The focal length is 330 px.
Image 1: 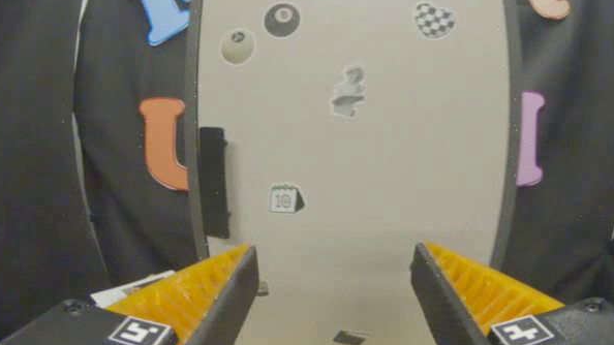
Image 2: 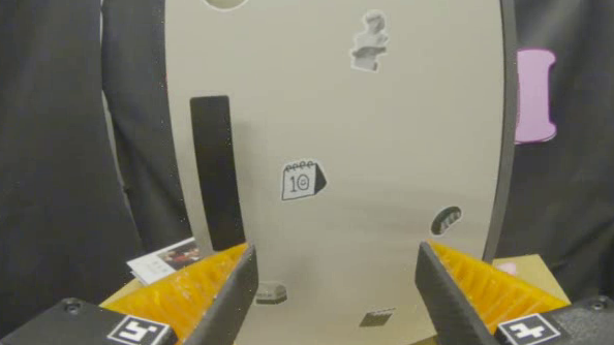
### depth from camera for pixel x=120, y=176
1097 mm

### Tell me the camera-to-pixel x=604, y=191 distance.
805 mm

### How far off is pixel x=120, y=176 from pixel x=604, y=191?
1731 mm

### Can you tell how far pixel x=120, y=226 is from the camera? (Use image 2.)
1079 mm

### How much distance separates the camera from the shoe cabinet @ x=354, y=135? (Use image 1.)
406 mm

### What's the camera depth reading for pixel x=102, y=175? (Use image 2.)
1013 mm

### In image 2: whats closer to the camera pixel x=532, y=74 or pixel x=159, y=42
Pixel x=532, y=74

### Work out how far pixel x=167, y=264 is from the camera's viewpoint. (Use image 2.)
729 mm

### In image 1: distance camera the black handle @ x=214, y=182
468 mm

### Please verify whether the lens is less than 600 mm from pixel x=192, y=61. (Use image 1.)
Yes

